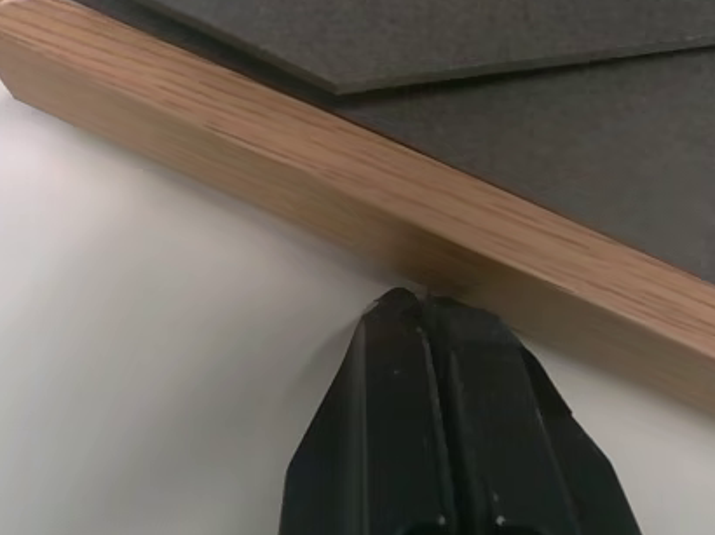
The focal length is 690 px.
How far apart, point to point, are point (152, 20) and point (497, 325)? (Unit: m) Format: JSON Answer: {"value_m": 0.06}
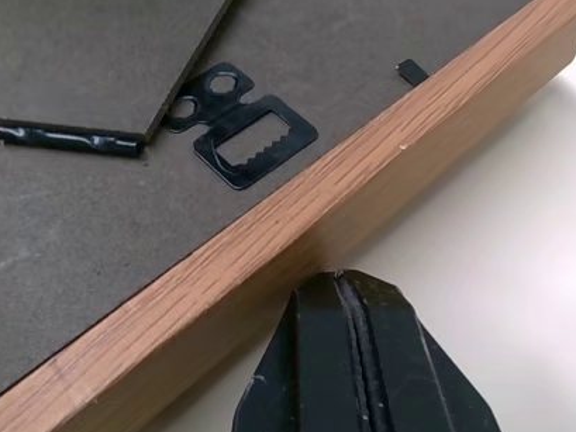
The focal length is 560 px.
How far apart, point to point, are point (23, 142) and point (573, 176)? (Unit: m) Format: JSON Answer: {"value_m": 0.13}
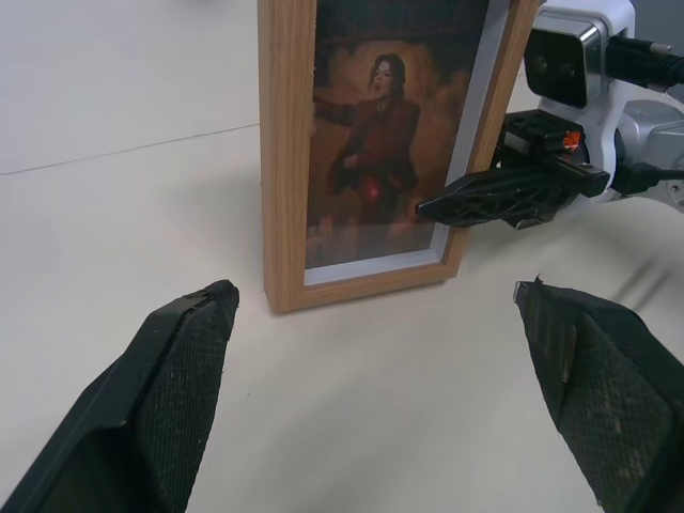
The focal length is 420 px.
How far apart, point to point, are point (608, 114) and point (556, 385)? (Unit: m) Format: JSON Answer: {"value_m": 0.18}
